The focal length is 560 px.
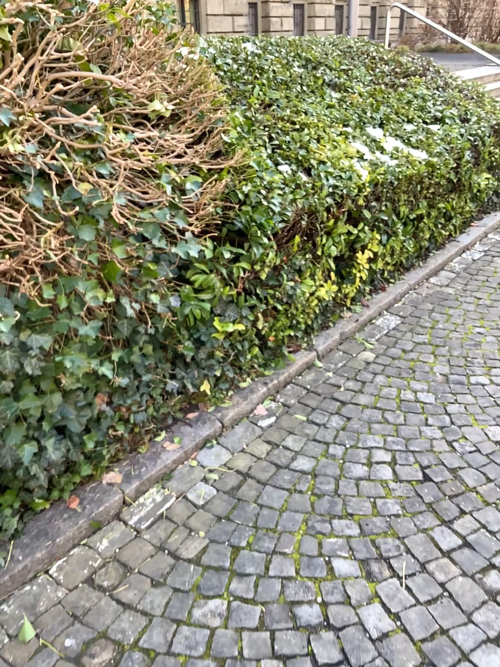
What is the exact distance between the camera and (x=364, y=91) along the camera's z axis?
428 cm

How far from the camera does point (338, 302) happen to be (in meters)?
3.35

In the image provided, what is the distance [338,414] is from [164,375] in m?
0.84

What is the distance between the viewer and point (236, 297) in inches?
101

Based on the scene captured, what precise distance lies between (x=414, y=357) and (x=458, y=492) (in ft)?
3.39

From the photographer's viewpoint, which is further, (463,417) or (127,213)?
(463,417)

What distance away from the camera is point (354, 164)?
3340mm

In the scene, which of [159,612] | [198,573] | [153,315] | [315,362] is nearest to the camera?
[159,612]

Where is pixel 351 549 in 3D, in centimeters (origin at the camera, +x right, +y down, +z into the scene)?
(35, 75, 187)

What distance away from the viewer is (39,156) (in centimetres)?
182

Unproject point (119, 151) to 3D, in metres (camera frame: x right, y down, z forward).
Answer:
(-0.49, -0.67, 2.13)

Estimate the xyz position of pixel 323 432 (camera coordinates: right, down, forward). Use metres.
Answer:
(0.33, 0.47, 2.46)

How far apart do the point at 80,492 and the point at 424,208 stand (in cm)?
307

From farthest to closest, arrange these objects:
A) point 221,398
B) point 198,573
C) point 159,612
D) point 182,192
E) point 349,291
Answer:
point 349,291, point 221,398, point 182,192, point 198,573, point 159,612

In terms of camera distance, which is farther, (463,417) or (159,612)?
(463,417)

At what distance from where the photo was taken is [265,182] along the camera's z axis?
2.62m

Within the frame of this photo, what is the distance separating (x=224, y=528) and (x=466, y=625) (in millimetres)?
822

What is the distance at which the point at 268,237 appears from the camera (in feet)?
8.83

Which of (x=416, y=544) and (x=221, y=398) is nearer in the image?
(x=416, y=544)

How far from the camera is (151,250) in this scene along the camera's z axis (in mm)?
2123

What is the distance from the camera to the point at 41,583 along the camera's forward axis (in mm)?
1797

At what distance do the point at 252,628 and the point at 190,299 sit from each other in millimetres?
1262

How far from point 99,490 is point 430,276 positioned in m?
2.81
